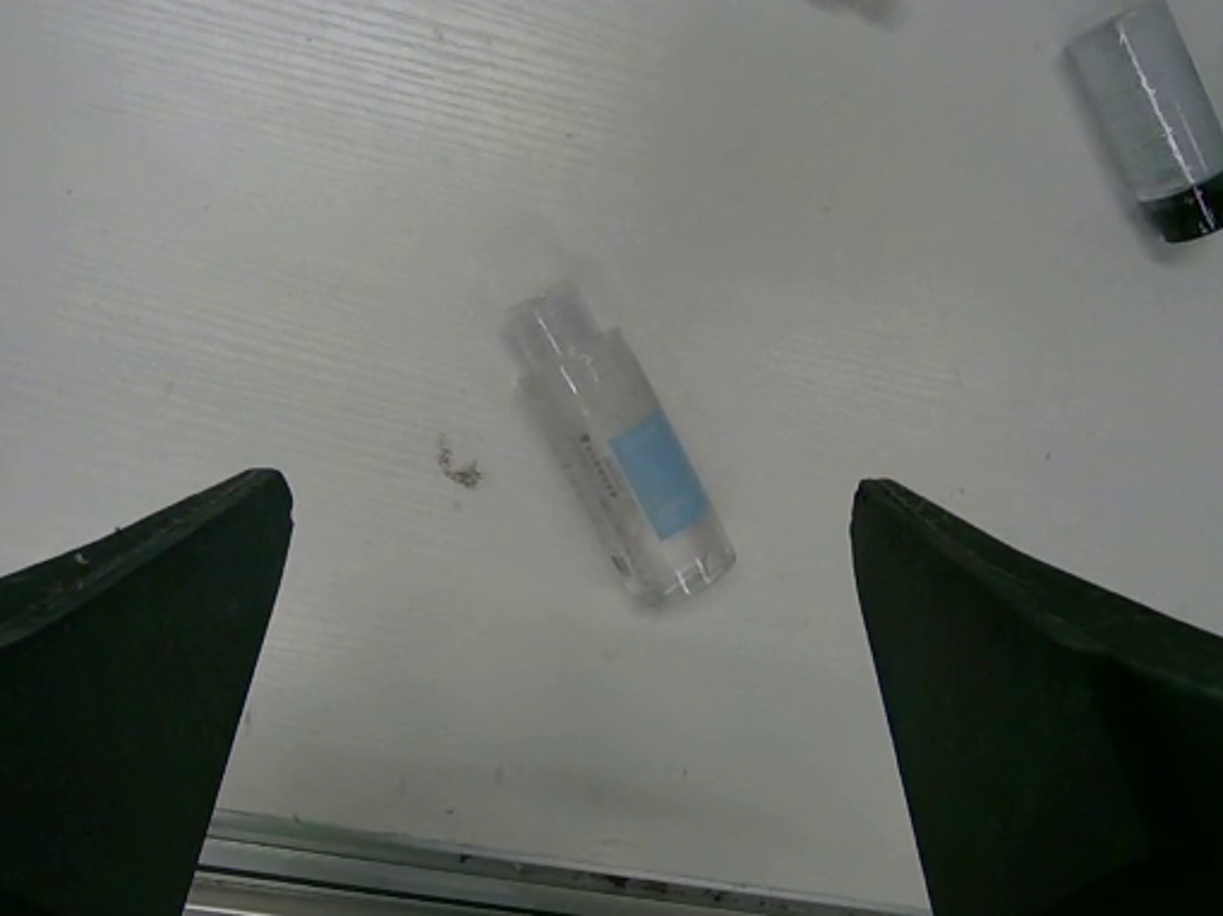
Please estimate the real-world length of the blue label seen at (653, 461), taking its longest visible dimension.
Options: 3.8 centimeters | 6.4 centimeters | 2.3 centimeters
3.8 centimeters
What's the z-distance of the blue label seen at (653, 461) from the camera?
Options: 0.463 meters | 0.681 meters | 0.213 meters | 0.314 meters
0.314 meters
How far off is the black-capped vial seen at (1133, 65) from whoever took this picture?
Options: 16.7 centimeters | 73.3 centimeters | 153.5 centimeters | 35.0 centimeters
35.0 centimeters
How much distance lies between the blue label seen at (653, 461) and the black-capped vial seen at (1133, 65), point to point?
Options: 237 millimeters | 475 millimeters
237 millimeters
